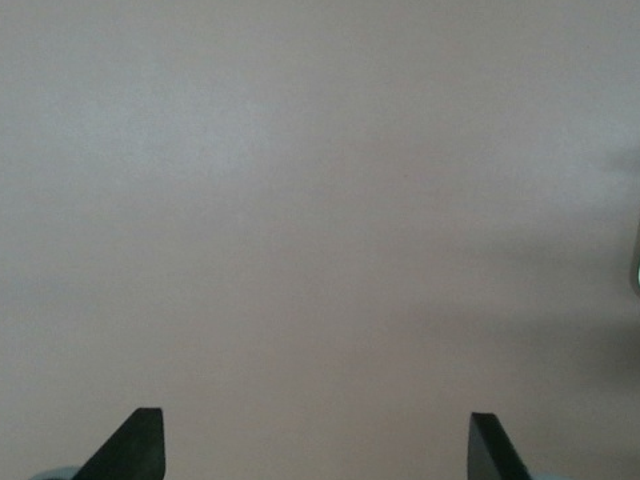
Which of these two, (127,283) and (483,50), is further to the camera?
(127,283)

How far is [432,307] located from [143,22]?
0.474m

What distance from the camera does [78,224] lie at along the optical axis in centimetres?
63.1

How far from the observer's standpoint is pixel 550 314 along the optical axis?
607mm

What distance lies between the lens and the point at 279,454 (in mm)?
641

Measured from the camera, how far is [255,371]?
2.079 ft

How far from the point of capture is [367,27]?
0.592 m

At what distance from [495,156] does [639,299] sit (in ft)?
0.812

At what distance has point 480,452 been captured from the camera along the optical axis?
134mm

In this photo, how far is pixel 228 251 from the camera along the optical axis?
2.045 feet

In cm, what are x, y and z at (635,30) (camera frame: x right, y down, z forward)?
(36.4, -24.2, 57.5)

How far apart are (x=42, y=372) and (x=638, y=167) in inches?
29.97

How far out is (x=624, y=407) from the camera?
610mm

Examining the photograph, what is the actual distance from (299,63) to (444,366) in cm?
39.8

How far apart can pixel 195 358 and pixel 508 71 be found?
504 mm

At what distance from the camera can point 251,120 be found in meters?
0.609

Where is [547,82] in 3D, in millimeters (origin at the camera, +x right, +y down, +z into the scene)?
(264, -183, 585)

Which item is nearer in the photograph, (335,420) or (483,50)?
(483,50)

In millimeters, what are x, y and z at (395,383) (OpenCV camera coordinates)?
(92, 175, 624)

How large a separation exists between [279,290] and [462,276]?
0.219 metres
